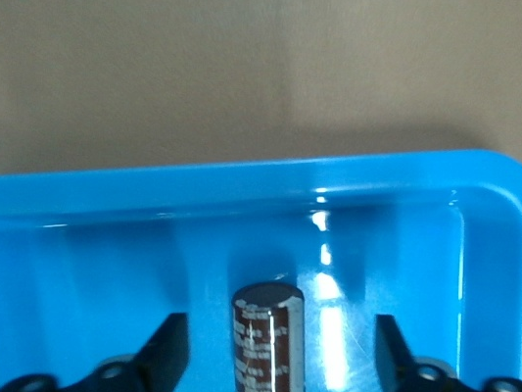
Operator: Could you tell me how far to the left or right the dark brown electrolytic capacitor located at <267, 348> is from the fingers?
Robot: left: 3 mm
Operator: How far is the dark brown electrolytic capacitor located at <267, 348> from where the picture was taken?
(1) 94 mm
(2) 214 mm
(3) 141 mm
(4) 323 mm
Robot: (3)
